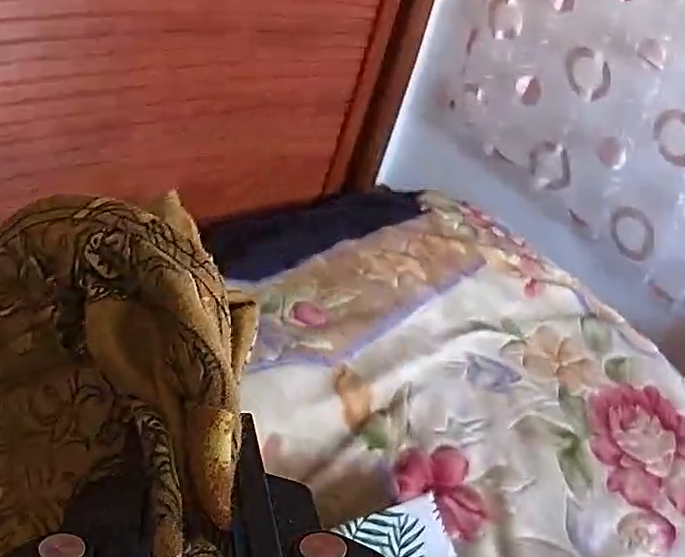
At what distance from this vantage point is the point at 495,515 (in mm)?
687

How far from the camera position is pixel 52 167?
69.0 cm

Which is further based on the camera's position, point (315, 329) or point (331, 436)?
point (315, 329)

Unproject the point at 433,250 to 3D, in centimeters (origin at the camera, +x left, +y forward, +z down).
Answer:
(-16.3, 107.4, -4.9)

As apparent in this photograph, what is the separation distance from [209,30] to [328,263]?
15.11 inches

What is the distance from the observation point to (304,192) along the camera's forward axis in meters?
1.113

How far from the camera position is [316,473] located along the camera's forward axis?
2.130 feet

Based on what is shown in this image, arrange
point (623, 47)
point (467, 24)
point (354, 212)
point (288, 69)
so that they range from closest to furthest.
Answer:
1. point (288, 69)
2. point (354, 212)
3. point (623, 47)
4. point (467, 24)

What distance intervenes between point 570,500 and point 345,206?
64.2 centimetres

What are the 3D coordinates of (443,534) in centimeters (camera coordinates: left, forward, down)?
(-12.5, 63.7, 28.0)

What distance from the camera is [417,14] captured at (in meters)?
1.246

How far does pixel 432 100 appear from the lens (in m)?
1.845

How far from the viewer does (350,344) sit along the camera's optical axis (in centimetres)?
81.2

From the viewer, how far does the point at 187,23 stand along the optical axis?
0.719 meters

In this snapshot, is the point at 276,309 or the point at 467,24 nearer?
the point at 276,309

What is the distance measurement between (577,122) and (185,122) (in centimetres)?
117.4

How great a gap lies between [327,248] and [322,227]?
0.065 metres

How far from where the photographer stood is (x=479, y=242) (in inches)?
47.45

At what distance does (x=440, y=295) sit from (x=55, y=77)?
0.653 m

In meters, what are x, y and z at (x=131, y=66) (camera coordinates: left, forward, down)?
(0.252, 0.695, -0.268)

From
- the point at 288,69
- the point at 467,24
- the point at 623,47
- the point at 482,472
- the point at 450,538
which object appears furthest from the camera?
the point at 467,24

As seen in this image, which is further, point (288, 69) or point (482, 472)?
point (288, 69)

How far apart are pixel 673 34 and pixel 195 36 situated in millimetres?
1246
